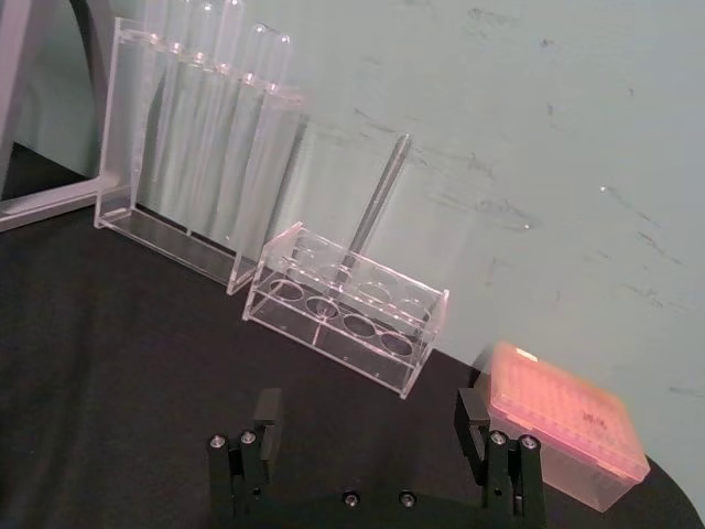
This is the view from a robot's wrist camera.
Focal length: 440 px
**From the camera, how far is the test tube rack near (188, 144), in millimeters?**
Around 432 mm.

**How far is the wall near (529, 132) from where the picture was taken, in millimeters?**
The camera is 346 mm from the wall near (529, 132).

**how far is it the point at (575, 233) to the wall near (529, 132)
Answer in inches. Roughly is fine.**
About 4 in.

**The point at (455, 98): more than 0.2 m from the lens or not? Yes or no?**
Yes.

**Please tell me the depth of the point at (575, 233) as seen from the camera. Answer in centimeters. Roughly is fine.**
36 cm from the camera.

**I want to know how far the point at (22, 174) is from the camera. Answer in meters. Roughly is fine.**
Roughly 0.45 m.

